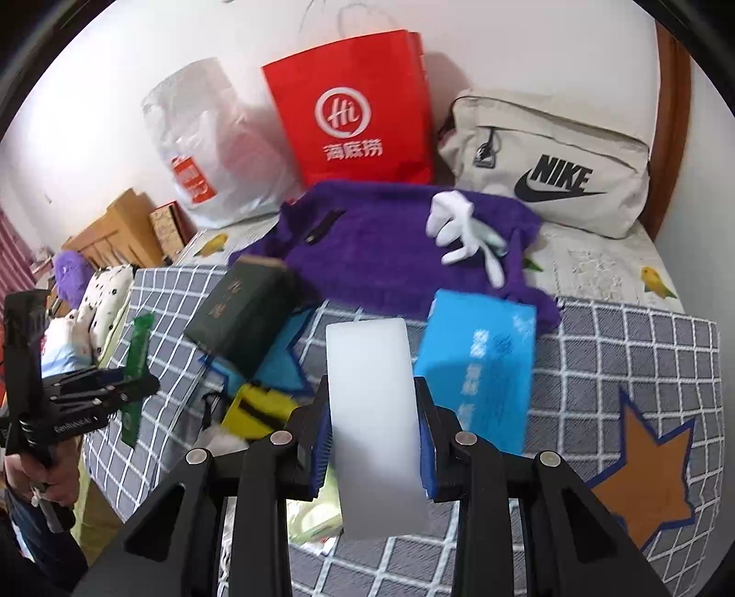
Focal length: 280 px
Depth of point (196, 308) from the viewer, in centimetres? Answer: I'd say 36.1 cm.
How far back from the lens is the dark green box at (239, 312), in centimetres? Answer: Estimated at 25.5 cm.
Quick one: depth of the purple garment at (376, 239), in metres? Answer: The depth is 0.374 m.
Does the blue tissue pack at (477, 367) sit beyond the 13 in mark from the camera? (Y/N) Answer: N
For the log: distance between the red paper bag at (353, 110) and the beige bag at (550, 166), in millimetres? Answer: 288 mm or so.
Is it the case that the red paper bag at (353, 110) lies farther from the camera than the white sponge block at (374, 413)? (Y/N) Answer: Y
